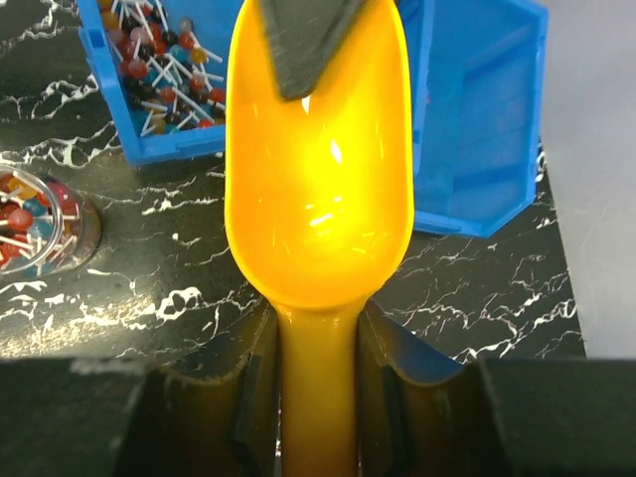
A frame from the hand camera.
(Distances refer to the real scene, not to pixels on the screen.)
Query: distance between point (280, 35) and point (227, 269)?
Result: 11.2 in.
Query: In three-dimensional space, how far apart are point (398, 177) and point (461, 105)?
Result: 16.9 in.
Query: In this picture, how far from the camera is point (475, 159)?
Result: 18.0 in.
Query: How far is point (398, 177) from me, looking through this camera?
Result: 4.8 in.
